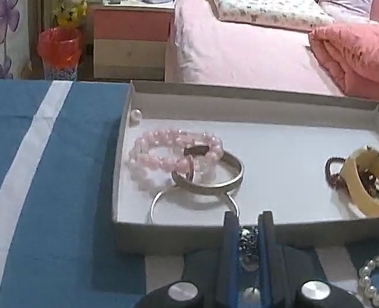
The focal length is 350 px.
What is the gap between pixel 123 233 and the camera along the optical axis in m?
0.231

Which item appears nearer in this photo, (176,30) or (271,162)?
(271,162)

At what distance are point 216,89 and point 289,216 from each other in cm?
17.9

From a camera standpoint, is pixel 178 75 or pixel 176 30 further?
pixel 176 30

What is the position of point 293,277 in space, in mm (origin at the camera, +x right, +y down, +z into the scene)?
(25, 32, 83)

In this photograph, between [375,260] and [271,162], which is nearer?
[375,260]

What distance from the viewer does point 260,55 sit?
4.698ft

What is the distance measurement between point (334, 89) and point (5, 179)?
1241 millimetres

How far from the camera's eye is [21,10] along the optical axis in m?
1.749

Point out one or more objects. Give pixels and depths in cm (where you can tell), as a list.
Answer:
- nightstand (129, 31): 190.1 cm
- small beaded earring (248, 250)

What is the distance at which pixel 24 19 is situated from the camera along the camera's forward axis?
5.928 ft

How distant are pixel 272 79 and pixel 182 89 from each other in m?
0.944

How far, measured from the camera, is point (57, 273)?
226mm

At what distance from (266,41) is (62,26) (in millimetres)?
1232

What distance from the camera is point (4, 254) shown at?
0.758 feet

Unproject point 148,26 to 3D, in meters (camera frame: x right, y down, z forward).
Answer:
(-0.248, -0.706, 1.891)

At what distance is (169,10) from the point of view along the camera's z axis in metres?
1.838

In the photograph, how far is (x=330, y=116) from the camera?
0.424 meters
